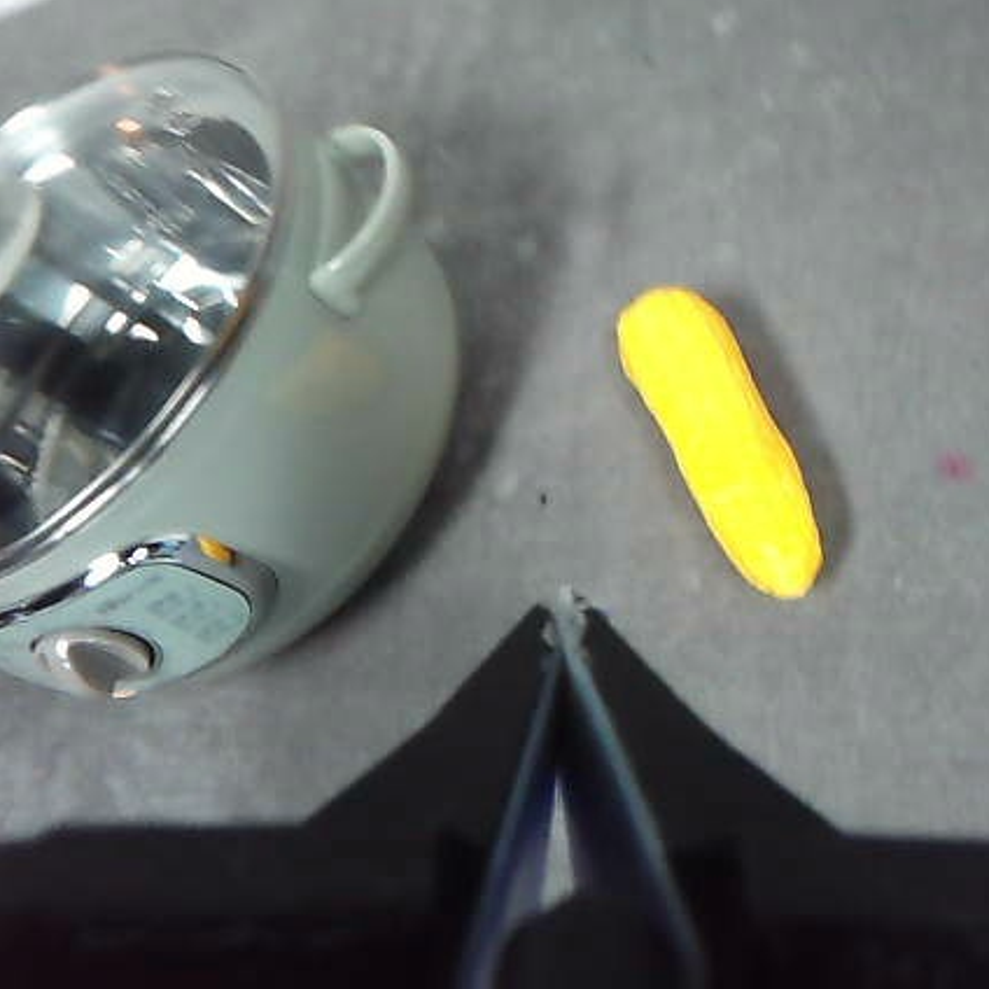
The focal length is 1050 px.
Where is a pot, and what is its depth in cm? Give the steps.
Position in the image: (358, 395)
Endpoints: (7, 673), (258, 96)
Apparent size = √((258 − 7)² + (673 − 96)²) = 629 px
Real size ≈ 23.6 cm
Depth = focal length × real size / apparent size = 1050 × 23.6 / 629 = 39.4 cm
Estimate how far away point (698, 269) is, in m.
0.451
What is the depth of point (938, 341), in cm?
38.6
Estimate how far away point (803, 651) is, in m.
0.357
